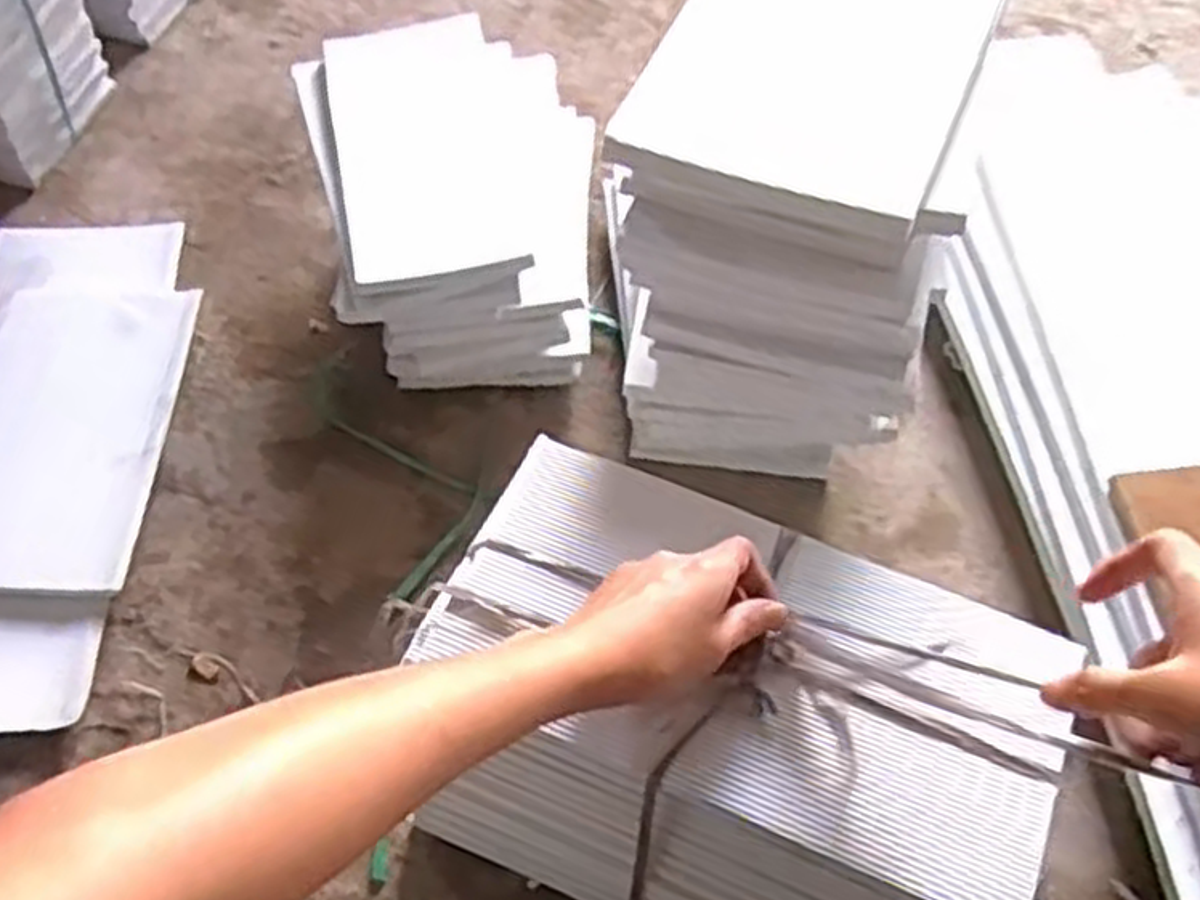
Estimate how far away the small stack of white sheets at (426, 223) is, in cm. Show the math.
Edge pixels: (449, 16), (447, 389)
Actual size ≈ 30.3 cm
Apparent size = √((449 − 447)² + (389 − 16)²) = 373 px
Focal length ≈ 1100 px
Distance = focal length × actual size / apparent size = 1100 × 30.3 / 373 = 89.4 cm
